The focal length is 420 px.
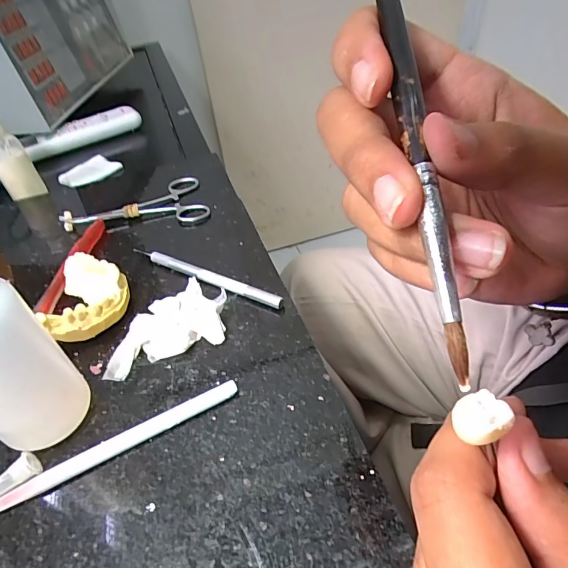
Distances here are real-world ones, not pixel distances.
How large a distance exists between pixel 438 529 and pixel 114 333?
0.780 ft

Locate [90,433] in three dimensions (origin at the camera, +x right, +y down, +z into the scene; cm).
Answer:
(-10.3, 7.9, 22.3)

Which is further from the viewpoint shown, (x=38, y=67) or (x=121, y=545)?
(x=38, y=67)

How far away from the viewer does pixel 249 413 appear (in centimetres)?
22.3

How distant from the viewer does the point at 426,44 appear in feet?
0.41

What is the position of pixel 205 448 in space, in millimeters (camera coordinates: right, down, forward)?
(-39, 83, 211)

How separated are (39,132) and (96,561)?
0.50 meters

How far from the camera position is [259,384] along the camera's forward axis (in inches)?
9.24

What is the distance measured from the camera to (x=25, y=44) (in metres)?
0.50

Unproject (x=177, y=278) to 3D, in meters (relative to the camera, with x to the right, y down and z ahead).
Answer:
(-0.078, -0.004, 0.306)

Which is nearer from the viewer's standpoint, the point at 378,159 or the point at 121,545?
the point at 378,159

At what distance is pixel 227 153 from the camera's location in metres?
1.20

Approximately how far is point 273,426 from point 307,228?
50.62 inches

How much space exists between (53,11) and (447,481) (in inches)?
28.54

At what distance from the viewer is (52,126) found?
0.51 meters

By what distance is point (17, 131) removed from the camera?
52.2 centimetres

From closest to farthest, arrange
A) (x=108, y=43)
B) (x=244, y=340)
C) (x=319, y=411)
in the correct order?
(x=319, y=411), (x=244, y=340), (x=108, y=43)

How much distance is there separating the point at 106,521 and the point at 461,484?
0.17 m

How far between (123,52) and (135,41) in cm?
39.0

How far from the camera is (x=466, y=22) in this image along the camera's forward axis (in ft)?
3.94

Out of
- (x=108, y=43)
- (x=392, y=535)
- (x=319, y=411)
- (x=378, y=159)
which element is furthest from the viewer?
(x=108, y=43)

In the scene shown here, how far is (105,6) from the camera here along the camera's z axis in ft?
2.29

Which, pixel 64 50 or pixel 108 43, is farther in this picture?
pixel 108 43
